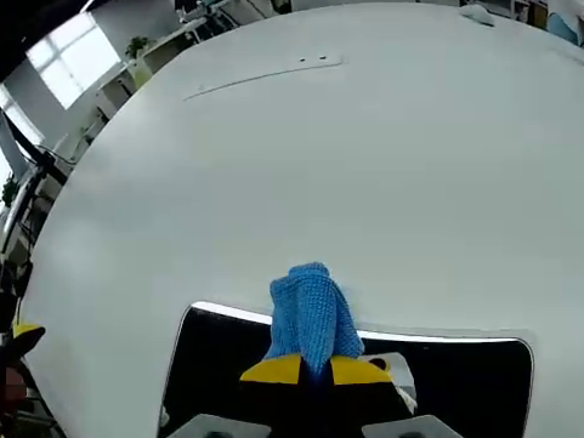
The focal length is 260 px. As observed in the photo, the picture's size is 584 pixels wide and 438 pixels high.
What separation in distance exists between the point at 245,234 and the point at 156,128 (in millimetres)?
353

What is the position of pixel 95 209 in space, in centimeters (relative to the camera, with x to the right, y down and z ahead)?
(-31.9, -2.3, 32.4)

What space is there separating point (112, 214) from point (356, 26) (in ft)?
1.994

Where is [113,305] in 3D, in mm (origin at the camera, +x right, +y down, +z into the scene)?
(-181, 82, 199)

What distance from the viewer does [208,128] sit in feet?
1.056

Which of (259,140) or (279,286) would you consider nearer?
(279,286)

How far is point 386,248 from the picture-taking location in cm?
15.4

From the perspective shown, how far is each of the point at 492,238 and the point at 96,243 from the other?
1.388 feet

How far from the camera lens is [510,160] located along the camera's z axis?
0.521 feet

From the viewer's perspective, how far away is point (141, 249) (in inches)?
8.97

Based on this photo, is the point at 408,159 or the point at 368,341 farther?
the point at 408,159

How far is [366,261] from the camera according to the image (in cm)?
15.3

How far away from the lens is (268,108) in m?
0.299

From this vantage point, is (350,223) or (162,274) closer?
(350,223)

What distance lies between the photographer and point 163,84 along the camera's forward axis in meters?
0.624

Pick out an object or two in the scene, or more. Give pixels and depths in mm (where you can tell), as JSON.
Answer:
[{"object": "blue cloth", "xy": [312, 312], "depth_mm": 105}, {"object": "table", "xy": [386, 165], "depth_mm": 192}, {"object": "mirror", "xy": [471, 390]}]

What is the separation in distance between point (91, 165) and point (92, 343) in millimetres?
476

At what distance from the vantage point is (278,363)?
0.090 meters
